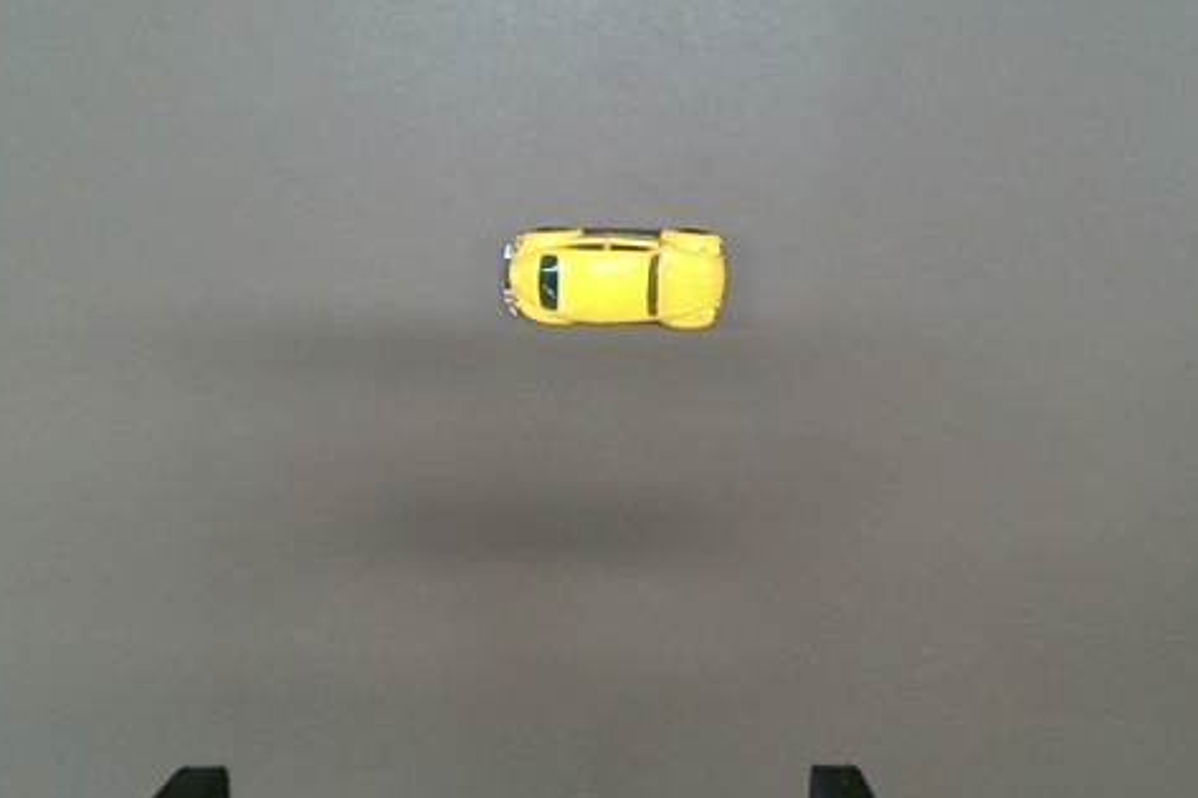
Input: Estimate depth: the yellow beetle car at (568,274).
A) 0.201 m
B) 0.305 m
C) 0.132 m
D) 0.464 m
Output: D
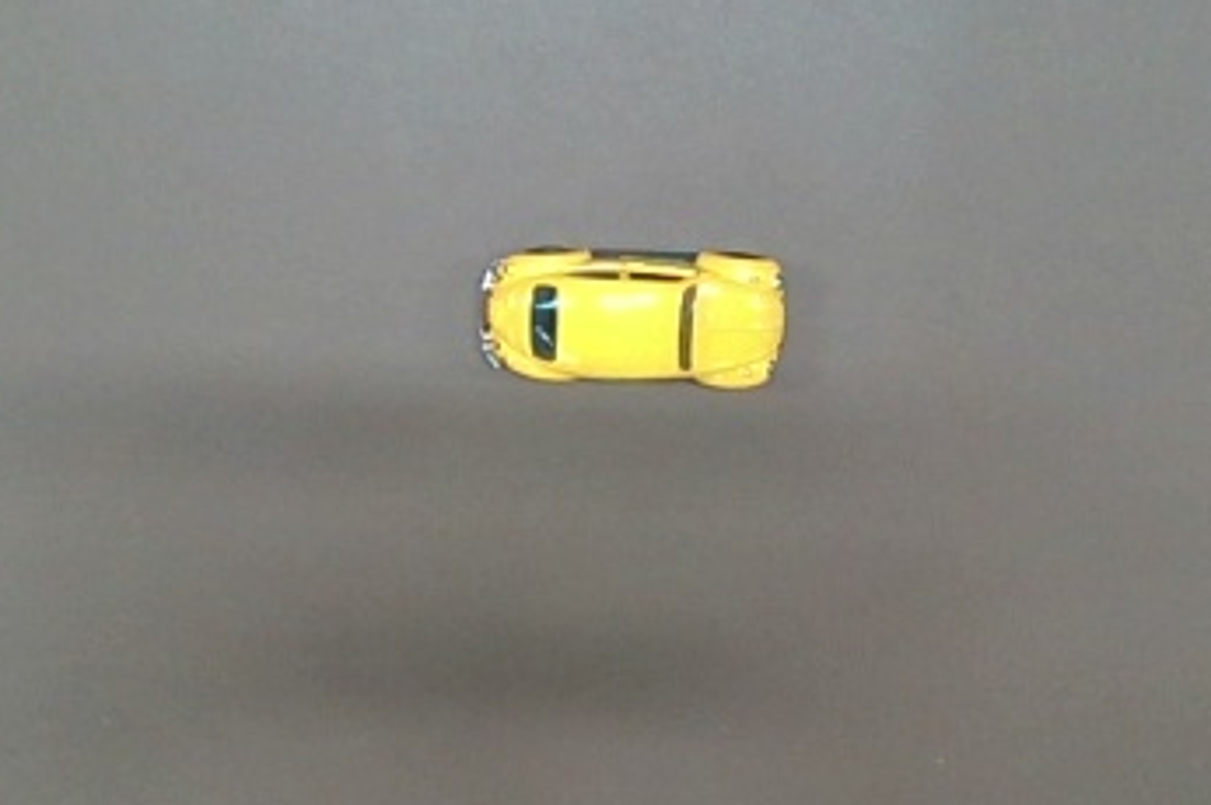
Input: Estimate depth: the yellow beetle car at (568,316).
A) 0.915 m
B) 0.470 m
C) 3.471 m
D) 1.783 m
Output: B
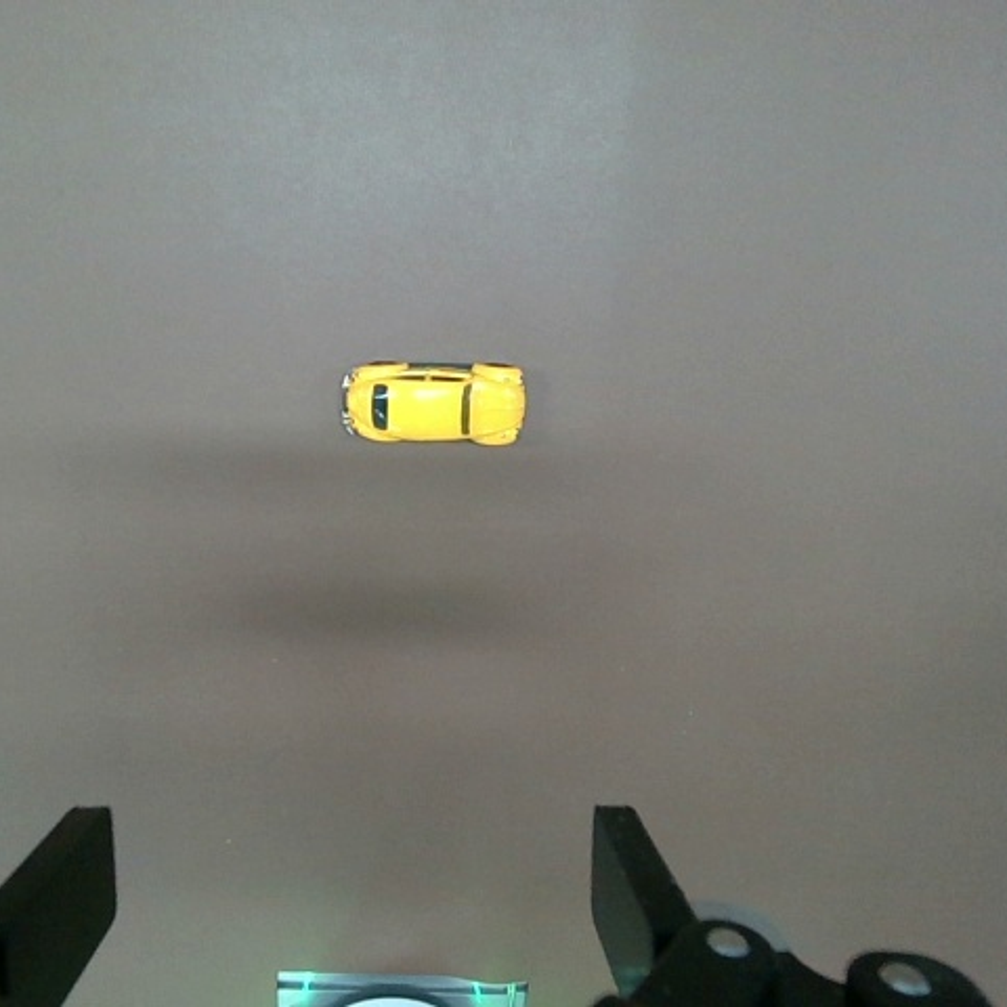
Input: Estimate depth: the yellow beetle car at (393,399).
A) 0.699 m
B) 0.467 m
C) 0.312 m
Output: B
